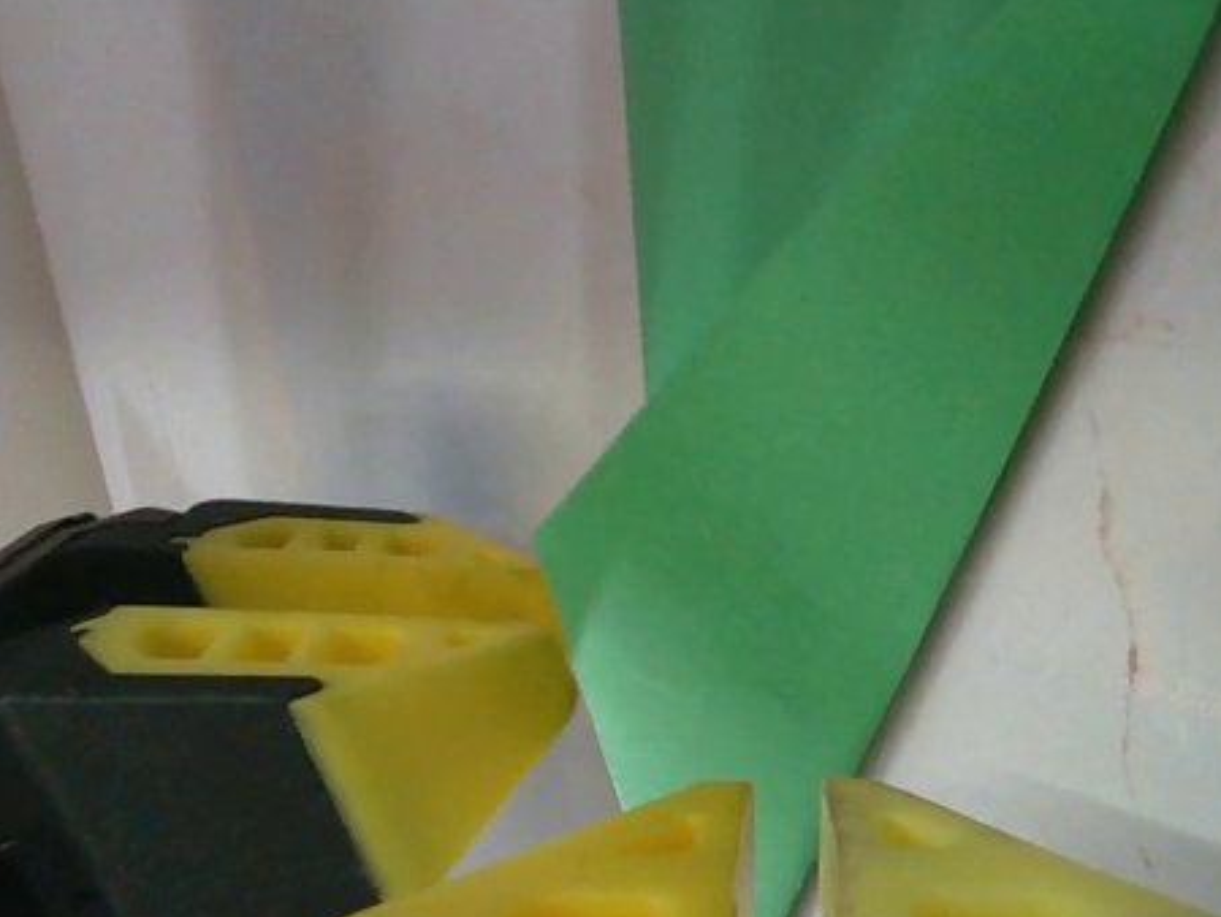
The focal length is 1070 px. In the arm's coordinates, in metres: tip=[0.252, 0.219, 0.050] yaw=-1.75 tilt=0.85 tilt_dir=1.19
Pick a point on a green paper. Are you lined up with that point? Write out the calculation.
Green paper: at (891, 174)
Going straight down, the gripper lands at: (1054, 680)
Error right in the image ≈ -0.014 m
Error up in the image ≈ 0.054 m
Image right, in the arm's axes = (cos(yaw), sin(yaw)) = (cos(-1.75), sin(-1.75)) = (-0.178, -0.984)
Image up, in the arm's axes = (-sin(yaw), cos(yaw)) = (0.984, -0.178)
Move = error right * image right + error up * image up = -0.014 * (-0.178, -0.984) + 0.054 * (0.984, -0.178) = (0.056, 0.004) m
Target = tip + move = (0.252, 0.219) + (0.056, 0.004) = (0.308, 0.223) m
Length of the move = sqrt(0.056^2 + 0.004^2) = 0.056 m
Lined up (within 0.02 m)? 0.056 >= 0.02, so no
